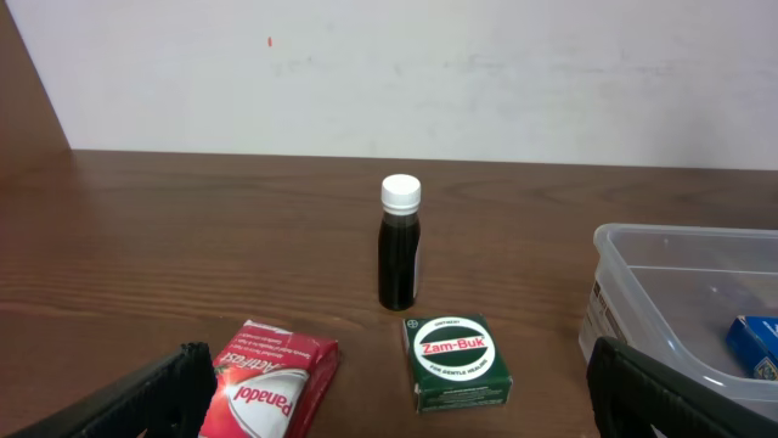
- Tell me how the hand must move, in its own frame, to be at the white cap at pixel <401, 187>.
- right: 0.8 cm, down: 3.4 cm and forward: 20.0 cm
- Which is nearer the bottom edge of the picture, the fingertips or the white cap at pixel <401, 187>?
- the fingertips
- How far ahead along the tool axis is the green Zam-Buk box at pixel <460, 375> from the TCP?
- 11.7 cm
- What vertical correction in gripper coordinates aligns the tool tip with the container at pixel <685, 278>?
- down: 9.2 cm
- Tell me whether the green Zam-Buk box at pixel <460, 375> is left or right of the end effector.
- right
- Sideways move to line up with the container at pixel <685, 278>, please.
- right: 21.5 cm
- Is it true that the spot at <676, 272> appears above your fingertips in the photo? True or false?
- true
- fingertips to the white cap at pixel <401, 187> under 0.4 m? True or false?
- true
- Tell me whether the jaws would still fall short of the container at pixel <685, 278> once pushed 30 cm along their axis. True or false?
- false
